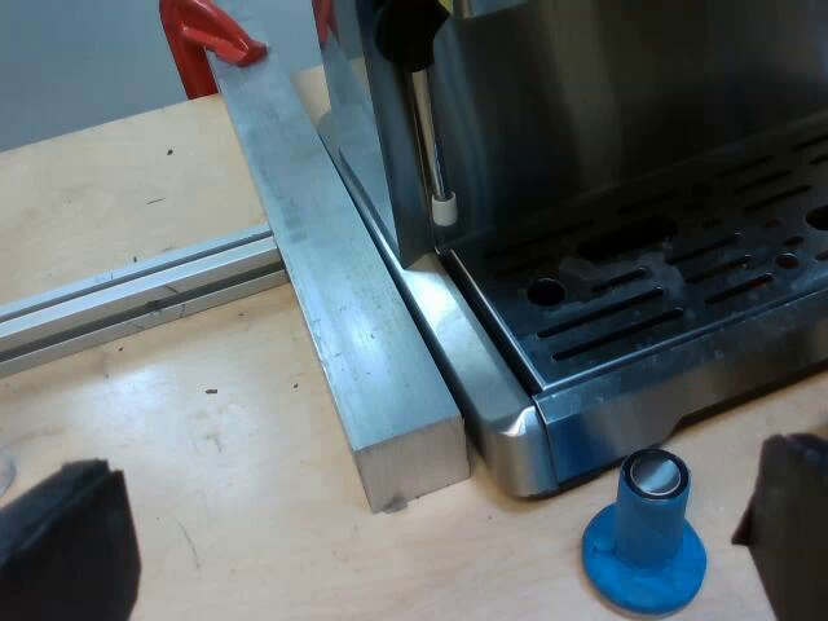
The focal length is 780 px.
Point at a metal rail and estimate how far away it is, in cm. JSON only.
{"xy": [130, 290], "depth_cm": 47.1}
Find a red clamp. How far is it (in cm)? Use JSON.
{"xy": [208, 31], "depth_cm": 62.6}
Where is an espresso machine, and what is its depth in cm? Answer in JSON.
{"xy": [607, 141], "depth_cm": 41.3}
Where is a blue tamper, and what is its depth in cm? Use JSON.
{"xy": [647, 528], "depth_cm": 29.8}
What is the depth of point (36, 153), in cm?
65.6
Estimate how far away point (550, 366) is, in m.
0.350
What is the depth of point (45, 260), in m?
0.546
